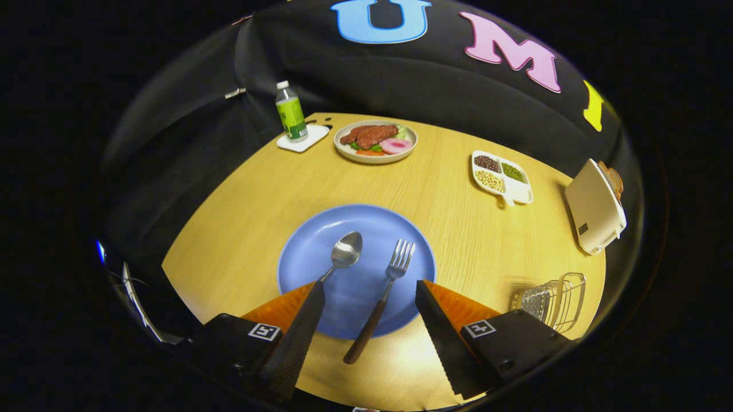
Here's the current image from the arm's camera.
- the spoon seen at x=342, y=254 or the divided bean tray seen at x=502, y=177 in front: The spoon
- the blue plate seen at x=309, y=252 depth (from camera): 242 mm
- foreground pick, the point at x=469, y=99 vs the point at x=261, y=89: The point at x=469, y=99
- the point at x=253, y=240 depth from viewpoint: 262 mm
- the point at x=383, y=137 distance from lens: 419 mm
